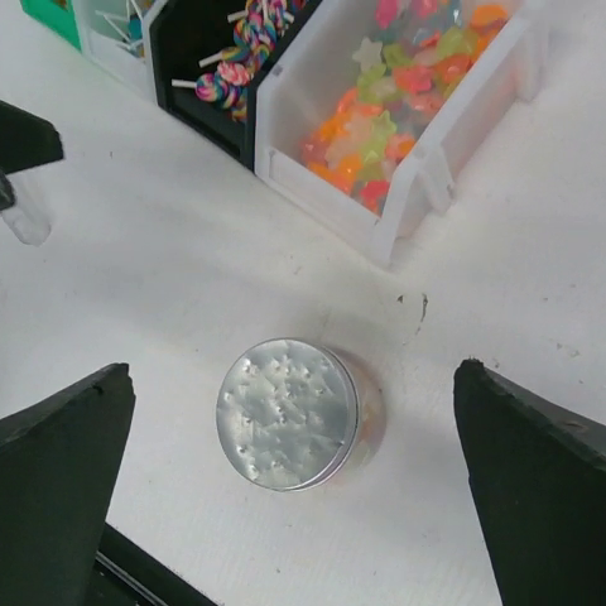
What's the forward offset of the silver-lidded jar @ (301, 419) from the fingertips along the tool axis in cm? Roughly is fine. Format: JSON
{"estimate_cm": 6}
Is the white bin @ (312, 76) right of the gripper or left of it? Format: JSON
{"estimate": "right"}
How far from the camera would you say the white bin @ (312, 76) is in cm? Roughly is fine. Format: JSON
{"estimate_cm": 35}
